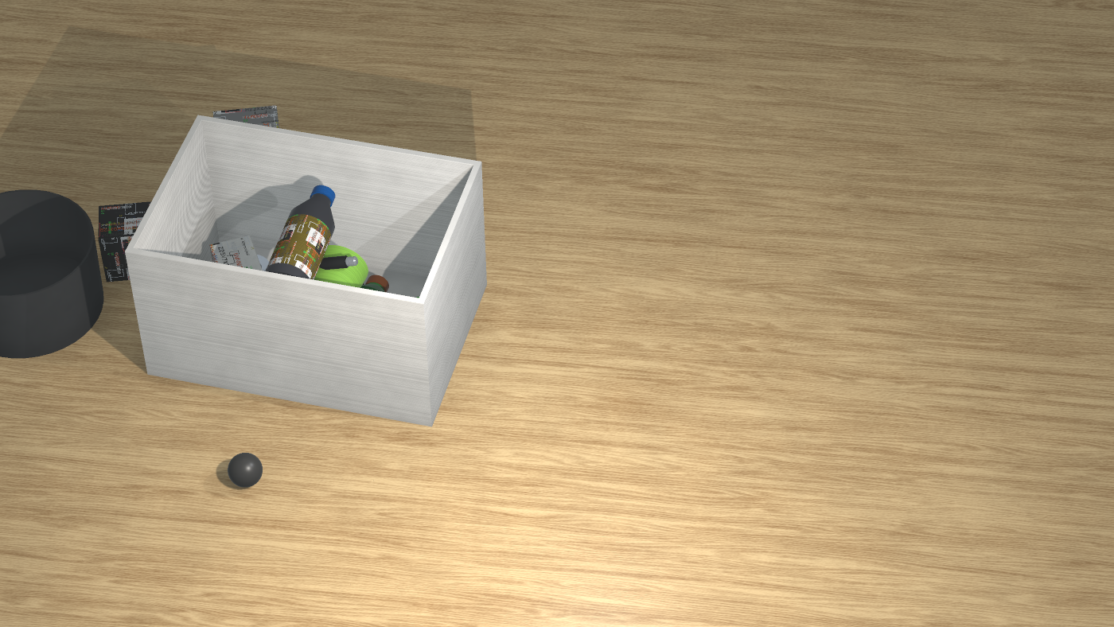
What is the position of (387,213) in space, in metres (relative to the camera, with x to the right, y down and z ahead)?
(-0.221, -0.130, 3.314)

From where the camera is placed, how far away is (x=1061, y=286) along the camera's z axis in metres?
3.359

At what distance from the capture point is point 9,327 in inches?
127.76

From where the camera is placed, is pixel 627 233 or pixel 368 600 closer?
pixel 368 600

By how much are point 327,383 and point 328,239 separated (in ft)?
0.595

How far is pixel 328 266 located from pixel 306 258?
5.3 cm

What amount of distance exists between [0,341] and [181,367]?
241mm

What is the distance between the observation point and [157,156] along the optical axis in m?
3.558

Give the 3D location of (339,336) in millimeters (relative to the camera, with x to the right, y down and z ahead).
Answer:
(-267, 29, 3121)

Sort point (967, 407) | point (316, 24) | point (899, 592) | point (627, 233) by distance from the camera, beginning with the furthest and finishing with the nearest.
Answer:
point (316, 24)
point (627, 233)
point (967, 407)
point (899, 592)

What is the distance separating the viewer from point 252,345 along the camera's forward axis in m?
3.174

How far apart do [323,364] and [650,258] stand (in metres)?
0.498

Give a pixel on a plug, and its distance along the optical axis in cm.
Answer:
(338, 262), 318.4 cm

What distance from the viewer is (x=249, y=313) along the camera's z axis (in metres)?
3.131

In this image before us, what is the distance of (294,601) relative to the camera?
118.36 inches

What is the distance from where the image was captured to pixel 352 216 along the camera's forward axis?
333.4 cm

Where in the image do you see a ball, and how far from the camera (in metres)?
(245,469), 3.101 metres

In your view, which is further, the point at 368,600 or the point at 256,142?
the point at 256,142

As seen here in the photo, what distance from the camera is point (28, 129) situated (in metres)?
3.601
